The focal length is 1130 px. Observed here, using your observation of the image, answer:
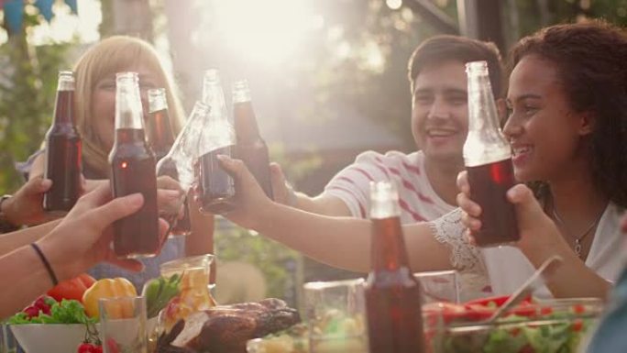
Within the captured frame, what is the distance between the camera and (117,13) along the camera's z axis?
5.55 meters

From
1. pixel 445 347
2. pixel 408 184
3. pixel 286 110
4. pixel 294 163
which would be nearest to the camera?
pixel 445 347

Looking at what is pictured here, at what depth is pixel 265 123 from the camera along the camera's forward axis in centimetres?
2617

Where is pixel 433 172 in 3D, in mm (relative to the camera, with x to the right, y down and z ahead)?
(434, -13, 4094)

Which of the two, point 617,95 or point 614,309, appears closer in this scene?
point 614,309

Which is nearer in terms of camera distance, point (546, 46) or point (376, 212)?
point (376, 212)

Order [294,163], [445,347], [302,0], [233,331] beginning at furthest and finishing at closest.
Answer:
[294,163]
[302,0]
[233,331]
[445,347]

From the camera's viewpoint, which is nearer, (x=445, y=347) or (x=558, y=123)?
(x=445, y=347)

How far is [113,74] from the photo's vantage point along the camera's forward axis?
373 centimetres

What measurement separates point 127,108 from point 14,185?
277 inches

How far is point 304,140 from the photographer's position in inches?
1032

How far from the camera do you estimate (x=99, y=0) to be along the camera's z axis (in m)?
9.34

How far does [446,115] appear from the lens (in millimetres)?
4051

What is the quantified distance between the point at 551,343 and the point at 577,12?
10.9 meters

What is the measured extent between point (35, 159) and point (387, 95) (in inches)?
910

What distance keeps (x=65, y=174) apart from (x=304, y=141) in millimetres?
23334

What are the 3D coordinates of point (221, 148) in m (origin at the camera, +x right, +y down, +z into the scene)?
(-0.21, -0.06, 2.51)

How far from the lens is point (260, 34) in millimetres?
13906

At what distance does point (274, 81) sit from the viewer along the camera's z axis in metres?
26.0

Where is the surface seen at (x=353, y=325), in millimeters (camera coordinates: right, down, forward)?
(64, 239, 1801)

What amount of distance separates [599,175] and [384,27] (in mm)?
22482

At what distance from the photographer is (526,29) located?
675 inches

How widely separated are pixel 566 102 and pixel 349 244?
2.24ft
